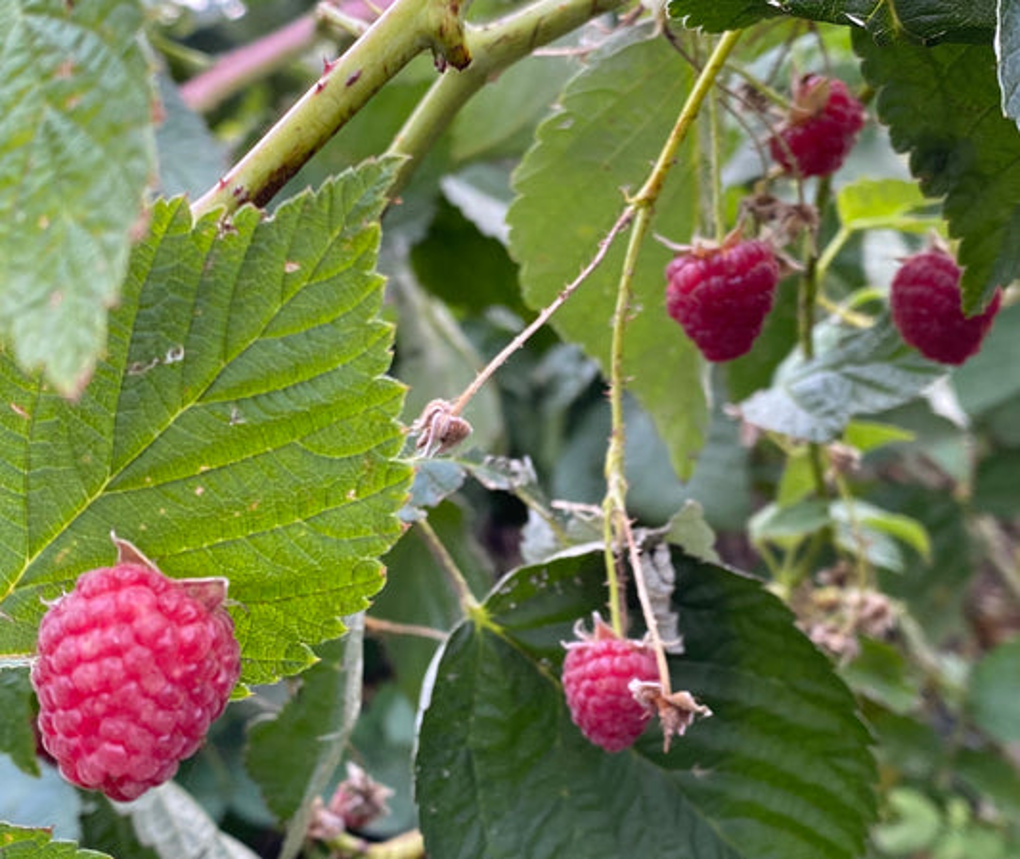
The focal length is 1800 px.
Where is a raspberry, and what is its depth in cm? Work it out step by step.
Position in the image: (133, 676)
Opposite edges: (83, 787), (173, 580)
Size in pixels = √((173 - 83)² + (787 - 580)²) = 226 px
Actual size ≈ 2.2 cm
Distance = focal length · actual size / size in pixels = 1800 · 2.2 / 226 = 17.5 cm
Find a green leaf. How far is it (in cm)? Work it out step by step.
Position in the image: (590, 209)
Opposite edges: (594, 56), (682, 473)
Size in pixels = √((682 - 594)² + (473 - 56)²) = 426 px
Actual size ≈ 6.1 cm
Distance = focal length · actual size / size in pixels = 1800 · 6.1 / 426 = 25.8 cm
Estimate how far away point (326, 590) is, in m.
0.19
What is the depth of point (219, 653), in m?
0.18
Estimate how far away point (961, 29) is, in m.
0.19
